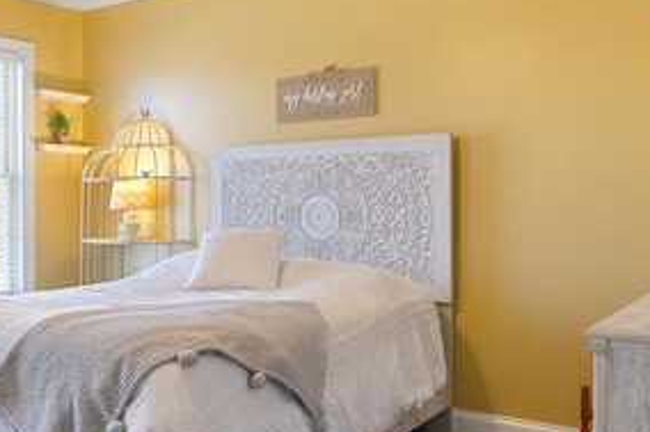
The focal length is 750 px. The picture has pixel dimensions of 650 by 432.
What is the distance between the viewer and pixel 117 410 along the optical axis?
206 centimetres

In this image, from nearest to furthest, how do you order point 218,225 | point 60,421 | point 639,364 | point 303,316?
point 639,364
point 60,421
point 303,316
point 218,225

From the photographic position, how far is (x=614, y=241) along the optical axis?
138 inches

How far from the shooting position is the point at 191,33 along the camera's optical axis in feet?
15.4

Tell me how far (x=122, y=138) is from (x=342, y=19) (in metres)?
1.72

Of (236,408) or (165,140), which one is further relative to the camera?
(165,140)

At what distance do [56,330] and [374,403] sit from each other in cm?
130

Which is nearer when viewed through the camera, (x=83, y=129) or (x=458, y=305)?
(x=458, y=305)

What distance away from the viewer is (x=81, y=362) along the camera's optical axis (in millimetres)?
2174

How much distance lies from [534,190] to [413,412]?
3.87 feet

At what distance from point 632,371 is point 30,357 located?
172cm

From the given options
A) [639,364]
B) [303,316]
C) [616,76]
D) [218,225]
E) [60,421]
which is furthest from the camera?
[218,225]

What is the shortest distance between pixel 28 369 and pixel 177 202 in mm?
2529

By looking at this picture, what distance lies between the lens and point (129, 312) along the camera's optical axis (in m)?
2.59

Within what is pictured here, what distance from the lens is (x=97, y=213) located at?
514 cm

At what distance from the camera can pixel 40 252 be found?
4.90 metres

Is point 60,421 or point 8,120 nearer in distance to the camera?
point 60,421

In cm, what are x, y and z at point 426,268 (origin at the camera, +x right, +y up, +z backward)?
(49, -26, -382)

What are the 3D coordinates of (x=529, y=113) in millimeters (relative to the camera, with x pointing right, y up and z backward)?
(943, 483, -3673)

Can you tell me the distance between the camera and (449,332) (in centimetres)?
377

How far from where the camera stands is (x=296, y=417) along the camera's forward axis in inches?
96.6

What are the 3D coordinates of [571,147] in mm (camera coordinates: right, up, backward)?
(1100, 312, -3583)

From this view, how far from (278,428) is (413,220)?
1732 mm
